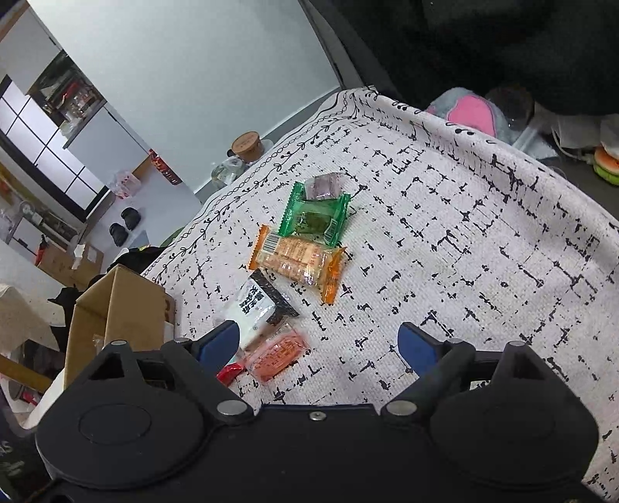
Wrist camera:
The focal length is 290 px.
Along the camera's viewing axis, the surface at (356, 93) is 34.8 cm out.
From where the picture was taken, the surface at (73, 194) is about 220.5 cm away.
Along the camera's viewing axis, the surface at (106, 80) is 78.4 cm out.
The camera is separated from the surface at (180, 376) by 6.7 cm.
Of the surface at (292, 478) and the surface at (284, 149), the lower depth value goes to the surface at (292, 478).
